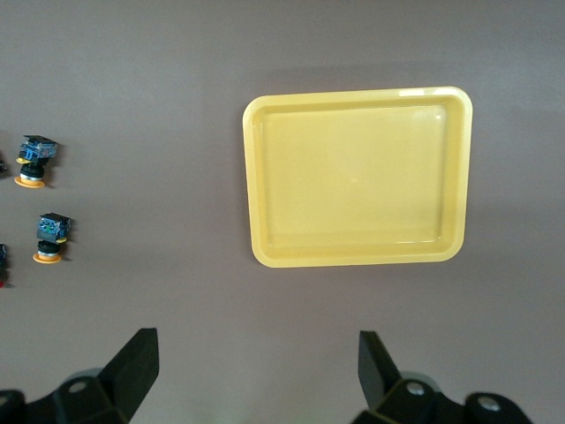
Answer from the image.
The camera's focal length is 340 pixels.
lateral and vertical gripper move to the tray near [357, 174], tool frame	13 cm to the right, then 8 cm up
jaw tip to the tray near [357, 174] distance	41 cm
